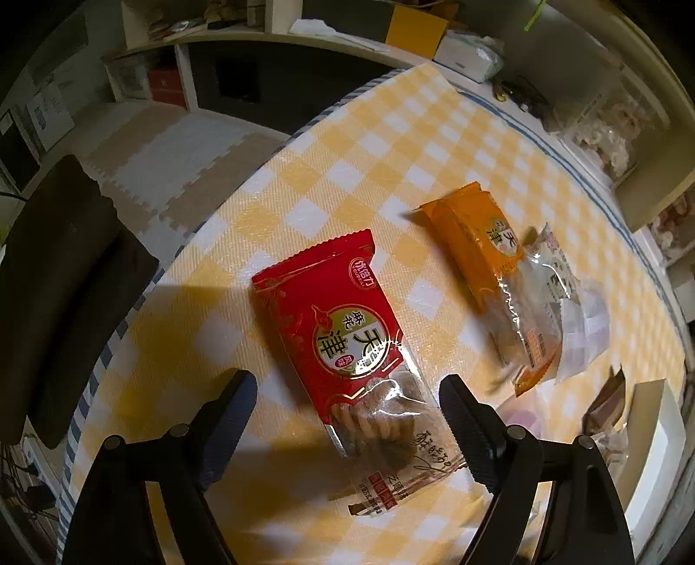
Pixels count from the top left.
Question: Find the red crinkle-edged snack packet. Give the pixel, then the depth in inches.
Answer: <343, 330>, 4 inches

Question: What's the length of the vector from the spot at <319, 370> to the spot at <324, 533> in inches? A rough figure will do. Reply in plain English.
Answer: Around 4 inches, point to point.

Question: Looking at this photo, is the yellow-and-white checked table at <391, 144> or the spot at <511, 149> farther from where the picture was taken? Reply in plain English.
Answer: The spot at <511, 149>, it's more distant.

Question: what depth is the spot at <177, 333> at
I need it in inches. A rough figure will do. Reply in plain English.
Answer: Depth: 4 inches.

